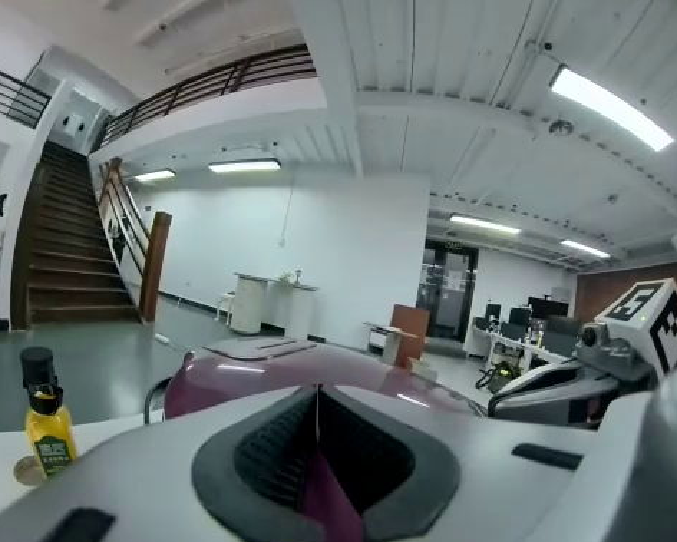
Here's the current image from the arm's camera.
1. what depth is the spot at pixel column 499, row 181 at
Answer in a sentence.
The distance from the camera to the spot at pixel column 499, row 181 is 2.59 m.
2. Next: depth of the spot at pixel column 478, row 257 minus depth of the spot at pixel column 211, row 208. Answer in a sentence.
The spot at pixel column 478, row 257 sits deeper in the scene than the spot at pixel column 211, row 208, by 1.47 m.
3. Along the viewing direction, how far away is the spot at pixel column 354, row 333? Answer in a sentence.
The camera is separated from the spot at pixel column 354, row 333 by 2.80 m.
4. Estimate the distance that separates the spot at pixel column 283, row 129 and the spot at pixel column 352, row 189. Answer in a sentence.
The straight-line distance between the spot at pixel column 283, row 129 and the spot at pixel column 352, row 189 is 1.20 m.
